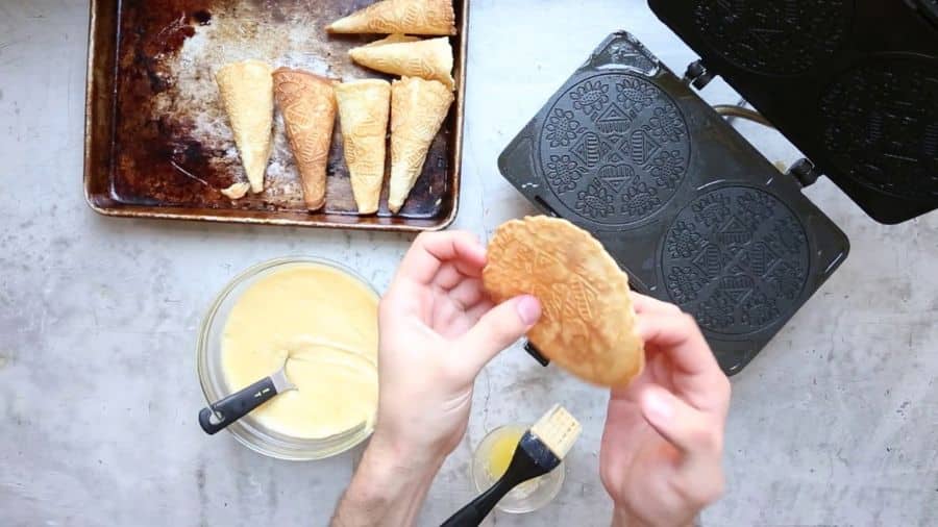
I'm curious how long the pizzelle cookie at (568, 297) is. Tell me briefly. -> Around 12.4 centimeters, longest side.
distance camera the rolled pizzelle cone at (307, 126)
Tell me briefly. -> Depth: 90.6 centimeters.
Actual length of the rolled pizzelle cone at (307, 126), please. Tell me briefly. -> Probably 10.9 centimeters.
Could you estimate how far the pizzelle cookie at (568, 297) is from the camera? Tell me briefly. -> Depth: 72.7 centimeters.
